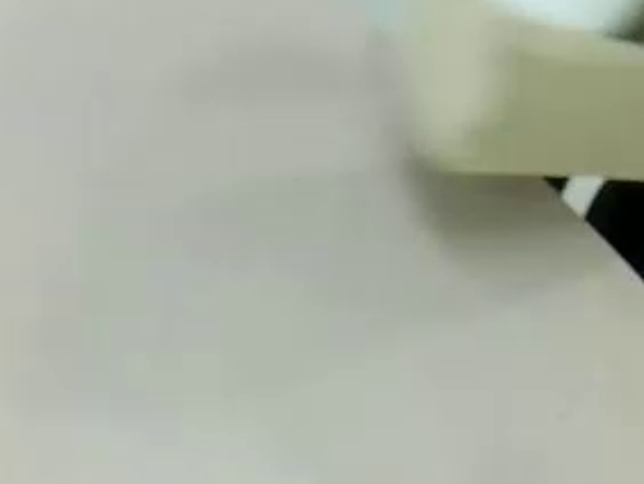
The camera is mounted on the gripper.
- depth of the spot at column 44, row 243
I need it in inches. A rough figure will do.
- ~17 inches
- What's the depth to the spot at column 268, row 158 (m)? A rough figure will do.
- ~0.48 meters
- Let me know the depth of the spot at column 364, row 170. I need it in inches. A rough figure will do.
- ~19 inches
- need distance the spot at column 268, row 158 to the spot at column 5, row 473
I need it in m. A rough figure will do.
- ~0.23 meters
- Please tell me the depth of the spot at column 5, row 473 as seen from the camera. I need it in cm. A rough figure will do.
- ~36 centimeters
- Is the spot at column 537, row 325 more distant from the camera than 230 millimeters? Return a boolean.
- true
